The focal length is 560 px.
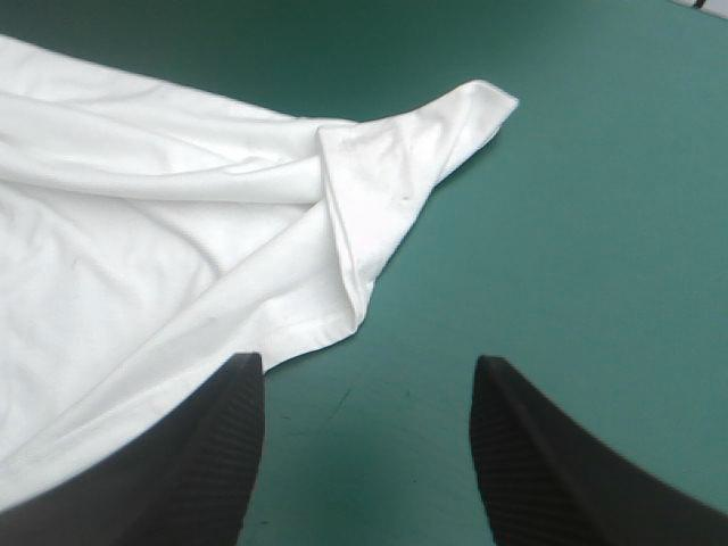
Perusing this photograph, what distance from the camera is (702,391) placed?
0.346 m

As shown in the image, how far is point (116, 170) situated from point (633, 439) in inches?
14.63

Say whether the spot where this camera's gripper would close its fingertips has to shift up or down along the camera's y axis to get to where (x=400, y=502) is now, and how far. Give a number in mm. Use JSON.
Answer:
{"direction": "down", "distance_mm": 111}

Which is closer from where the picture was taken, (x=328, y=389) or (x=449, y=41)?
(x=328, y=389)

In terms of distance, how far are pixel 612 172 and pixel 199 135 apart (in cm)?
29.5

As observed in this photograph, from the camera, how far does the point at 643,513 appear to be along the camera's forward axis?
66mm

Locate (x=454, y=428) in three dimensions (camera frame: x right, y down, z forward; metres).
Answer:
(0.054, 0.107, 0.333)

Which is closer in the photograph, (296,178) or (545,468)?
(545,468)

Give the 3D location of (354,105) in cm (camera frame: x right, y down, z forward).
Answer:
(-0.6, -10.5, 41.7)

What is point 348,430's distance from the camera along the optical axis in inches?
13.01

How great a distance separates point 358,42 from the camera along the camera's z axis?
439 mm

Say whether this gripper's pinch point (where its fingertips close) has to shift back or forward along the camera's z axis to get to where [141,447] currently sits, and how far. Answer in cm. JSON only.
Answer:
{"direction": "back", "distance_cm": 4.1}

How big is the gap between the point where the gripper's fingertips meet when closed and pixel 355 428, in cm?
22.2

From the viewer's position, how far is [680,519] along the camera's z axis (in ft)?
0.213

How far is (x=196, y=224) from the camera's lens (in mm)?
375

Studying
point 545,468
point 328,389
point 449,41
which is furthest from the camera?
point 449,41

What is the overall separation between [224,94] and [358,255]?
6.29 inches

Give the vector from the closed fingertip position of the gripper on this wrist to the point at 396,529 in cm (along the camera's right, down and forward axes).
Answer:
(1.7, 12.4, 19.0)

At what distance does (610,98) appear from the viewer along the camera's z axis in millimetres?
429

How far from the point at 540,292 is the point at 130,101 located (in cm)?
31.7

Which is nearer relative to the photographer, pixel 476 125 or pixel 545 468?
pixel 545 468

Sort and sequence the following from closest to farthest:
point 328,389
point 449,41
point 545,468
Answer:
point 545,468 → point 328,389 → point 449,41

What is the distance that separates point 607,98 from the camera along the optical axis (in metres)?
0.429

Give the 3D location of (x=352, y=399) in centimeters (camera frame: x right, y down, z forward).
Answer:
(-0.6, 9.2, 33.7)

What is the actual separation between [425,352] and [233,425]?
10.32 inches

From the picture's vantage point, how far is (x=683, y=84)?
43.6 cm

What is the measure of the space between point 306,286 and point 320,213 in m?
0.052
